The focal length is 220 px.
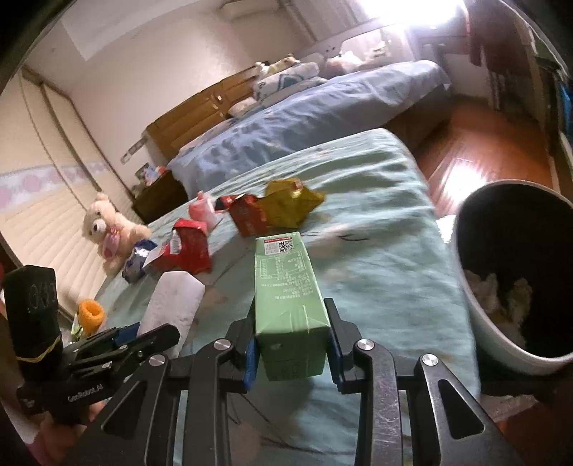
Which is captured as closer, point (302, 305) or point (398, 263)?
point (302, 305)

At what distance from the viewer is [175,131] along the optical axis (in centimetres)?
177.1

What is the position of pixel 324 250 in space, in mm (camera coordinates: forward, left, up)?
(173, -27, -3)

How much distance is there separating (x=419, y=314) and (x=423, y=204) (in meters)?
0.100

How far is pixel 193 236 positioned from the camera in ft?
0.752

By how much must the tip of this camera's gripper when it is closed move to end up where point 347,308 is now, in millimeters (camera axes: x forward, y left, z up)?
(3, -35, -2)

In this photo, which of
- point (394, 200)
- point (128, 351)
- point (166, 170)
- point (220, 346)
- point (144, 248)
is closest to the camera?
point (220, 346)

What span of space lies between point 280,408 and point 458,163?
120.4cm

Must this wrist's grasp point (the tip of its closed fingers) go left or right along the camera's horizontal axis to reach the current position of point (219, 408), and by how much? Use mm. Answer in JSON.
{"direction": "left", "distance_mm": 21}

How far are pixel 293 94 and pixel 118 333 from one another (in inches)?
67.50

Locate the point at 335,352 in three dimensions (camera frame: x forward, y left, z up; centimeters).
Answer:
(7.6, -1.7, -4.0)

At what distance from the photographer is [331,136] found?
61.2cm

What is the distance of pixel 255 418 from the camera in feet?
0.328

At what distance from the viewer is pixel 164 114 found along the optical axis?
1665mm

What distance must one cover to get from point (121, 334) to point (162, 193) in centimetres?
205.9

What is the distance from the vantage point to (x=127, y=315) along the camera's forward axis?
0.860 feet

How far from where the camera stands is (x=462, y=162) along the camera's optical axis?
2.595 feet

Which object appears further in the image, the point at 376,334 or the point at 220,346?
the point at 376,334

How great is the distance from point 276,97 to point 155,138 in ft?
4.182

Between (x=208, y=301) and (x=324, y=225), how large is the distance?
0.132 meters

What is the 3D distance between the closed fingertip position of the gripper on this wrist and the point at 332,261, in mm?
52

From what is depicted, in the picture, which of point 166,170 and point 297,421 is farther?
point 166,170

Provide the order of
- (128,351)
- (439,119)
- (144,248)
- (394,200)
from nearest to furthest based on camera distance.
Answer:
(128,351), (394,200), (144,248), (439,119)

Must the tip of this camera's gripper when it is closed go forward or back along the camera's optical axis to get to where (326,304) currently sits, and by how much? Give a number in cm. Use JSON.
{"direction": "back", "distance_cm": 2.2}

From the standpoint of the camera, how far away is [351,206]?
7.85 inches

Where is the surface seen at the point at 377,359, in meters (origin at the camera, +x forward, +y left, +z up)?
(0.067, -0.031, -0.040)

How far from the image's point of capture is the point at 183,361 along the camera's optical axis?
0.227 ft
